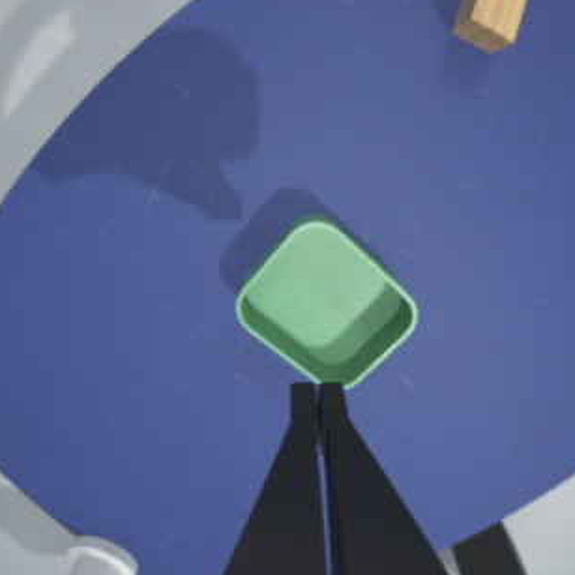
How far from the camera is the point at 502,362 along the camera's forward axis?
277 millimetres

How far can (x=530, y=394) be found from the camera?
286 mm

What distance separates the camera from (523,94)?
21.5 centimetres

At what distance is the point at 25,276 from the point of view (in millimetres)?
263

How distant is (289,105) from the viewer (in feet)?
0.74

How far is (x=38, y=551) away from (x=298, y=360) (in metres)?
2.41

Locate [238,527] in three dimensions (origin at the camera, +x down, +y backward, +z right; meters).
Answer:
(0.236, -0.342, -0.048)

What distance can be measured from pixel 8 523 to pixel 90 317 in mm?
2224

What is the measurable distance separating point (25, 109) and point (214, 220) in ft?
3.56

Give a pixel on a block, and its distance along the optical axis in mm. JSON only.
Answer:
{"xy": [491, 4], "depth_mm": 170}

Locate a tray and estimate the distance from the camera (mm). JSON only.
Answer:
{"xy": [324, 304], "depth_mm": 263}

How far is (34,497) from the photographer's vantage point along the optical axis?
346 millimetres

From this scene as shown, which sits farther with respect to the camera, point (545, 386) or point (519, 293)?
point (545, 386)

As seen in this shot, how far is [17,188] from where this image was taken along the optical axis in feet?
0.79

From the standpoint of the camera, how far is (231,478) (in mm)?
319

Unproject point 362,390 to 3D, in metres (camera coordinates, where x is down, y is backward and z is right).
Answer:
(0.076, -0.287, 0.056)

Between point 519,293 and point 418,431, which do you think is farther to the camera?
point 418,431

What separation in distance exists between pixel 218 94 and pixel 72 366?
23.3 centimetres
